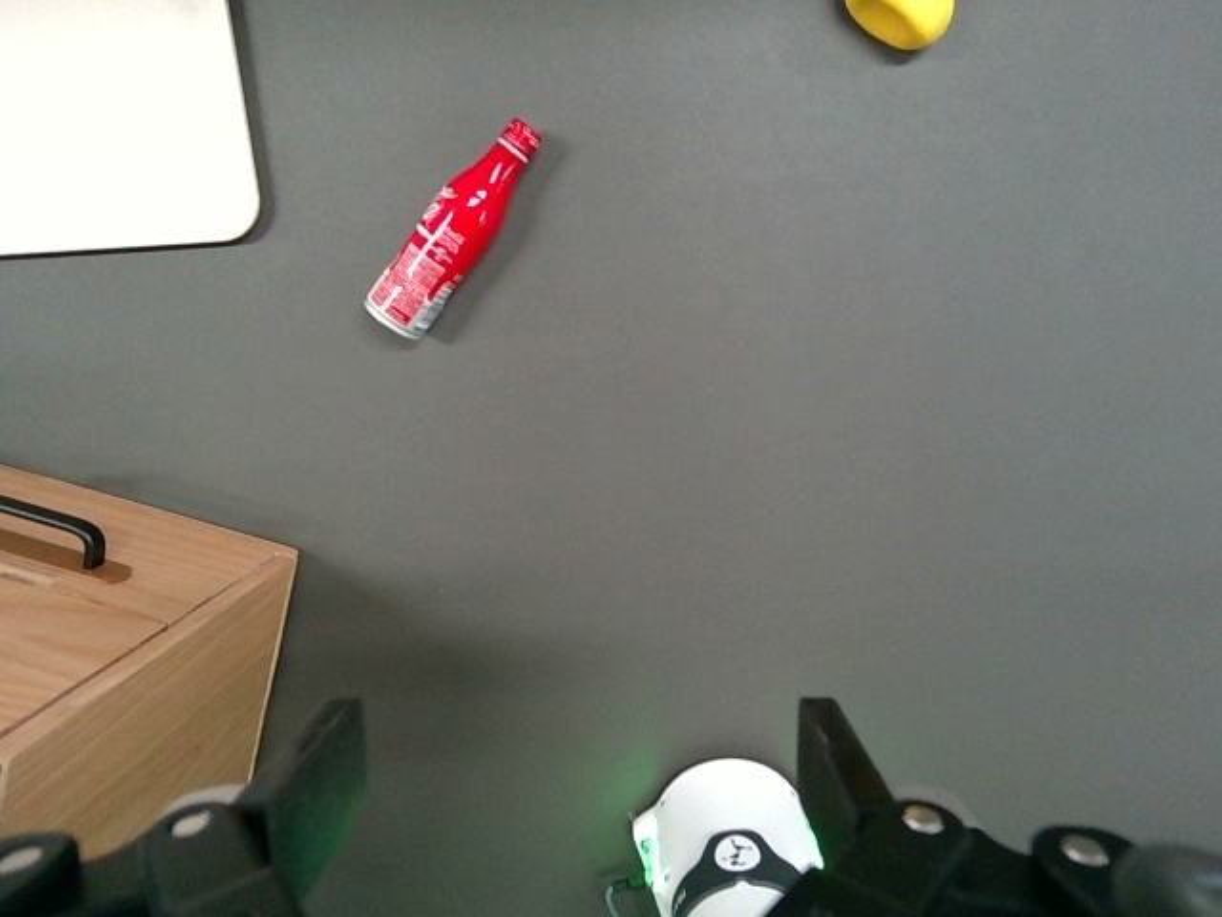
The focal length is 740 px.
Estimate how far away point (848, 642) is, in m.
0.68
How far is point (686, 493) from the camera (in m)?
0.65
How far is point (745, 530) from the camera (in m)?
0.66
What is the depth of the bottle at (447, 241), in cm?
57.5
